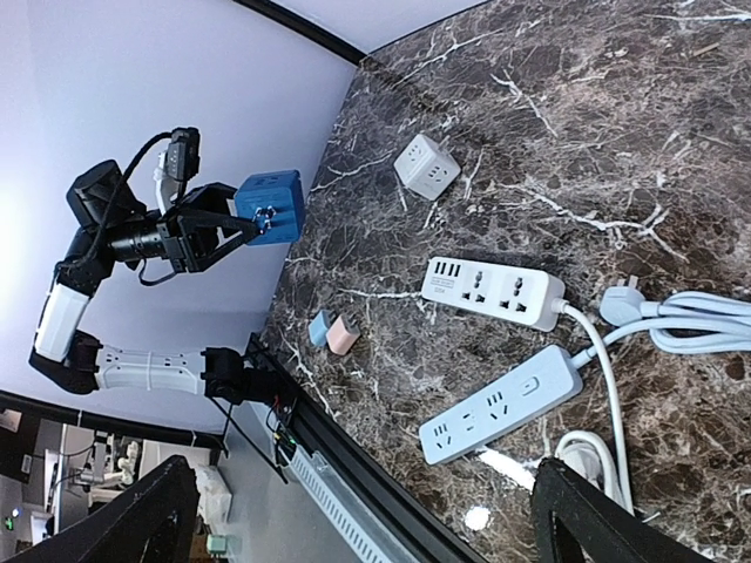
Looking at this photo, which side of the blue cube socket at <275, 192> holds the white socket block at <426, 169>, right or left? Answer in JSON.
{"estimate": "right"}
If the white power strip at <520, 296> were pushed toward the right edge of the photo, would it get horizontally farther from the blue cube socket at <275, 192>? Answer in JSON.
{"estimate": "yes"}
If the photo is revealed on screen with a downward wipe, which of the white power strip at <520, 296> or the blue cube socket at <275, 192> shows up first? Answer in JSON.
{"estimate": "the blue cube socket"}
Which way should the wrist camera pan, right or left, to bring the white power strip at <520, 296> to the middle of the image? Answer in JSON.
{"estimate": "right"}
